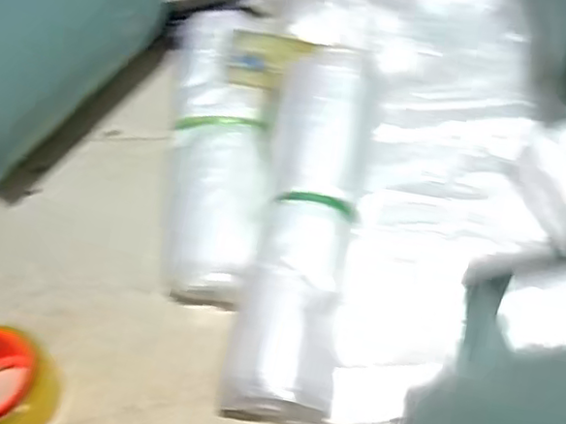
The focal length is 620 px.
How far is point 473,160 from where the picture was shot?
2.131 ft

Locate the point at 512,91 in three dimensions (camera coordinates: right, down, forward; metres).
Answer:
(0.269, -0.140, 0.720)

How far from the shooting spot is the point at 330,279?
53.1cm

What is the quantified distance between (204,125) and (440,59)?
292mm

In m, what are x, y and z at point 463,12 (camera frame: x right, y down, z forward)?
(0.223, -0.243, 0.766)

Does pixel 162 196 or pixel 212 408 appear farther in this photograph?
pixel 162 196

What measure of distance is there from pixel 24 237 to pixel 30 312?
0.08 metres

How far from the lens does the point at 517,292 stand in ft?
1.17

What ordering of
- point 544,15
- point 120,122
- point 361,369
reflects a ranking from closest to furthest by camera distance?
1. point 361,369
2. point 544,15
3. point 120,122

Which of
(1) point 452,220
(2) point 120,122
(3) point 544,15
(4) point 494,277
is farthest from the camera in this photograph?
(2) point 120,122

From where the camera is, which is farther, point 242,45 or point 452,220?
point 242,45

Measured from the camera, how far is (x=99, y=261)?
0.63 meters

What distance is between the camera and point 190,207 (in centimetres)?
64.4

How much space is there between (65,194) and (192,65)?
0.710 feet

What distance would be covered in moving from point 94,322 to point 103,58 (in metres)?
0.30

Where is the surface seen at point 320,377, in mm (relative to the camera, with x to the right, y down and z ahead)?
(32, 140, 514)

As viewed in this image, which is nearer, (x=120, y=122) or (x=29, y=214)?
(x=29, y=214)

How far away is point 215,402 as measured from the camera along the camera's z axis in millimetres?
545

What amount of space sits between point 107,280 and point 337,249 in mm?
234

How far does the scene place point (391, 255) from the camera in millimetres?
603

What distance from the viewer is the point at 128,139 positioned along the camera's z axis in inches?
29.08

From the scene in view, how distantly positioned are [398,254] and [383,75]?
0.24 m

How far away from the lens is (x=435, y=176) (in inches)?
25.40
